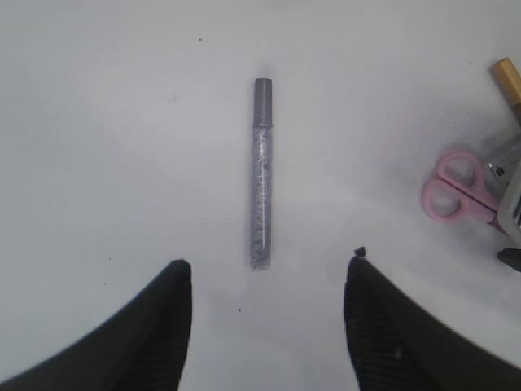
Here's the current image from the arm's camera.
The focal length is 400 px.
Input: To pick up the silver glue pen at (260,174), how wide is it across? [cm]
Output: 1.4
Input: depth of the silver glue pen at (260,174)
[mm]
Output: 265
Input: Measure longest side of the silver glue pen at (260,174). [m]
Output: 0.127
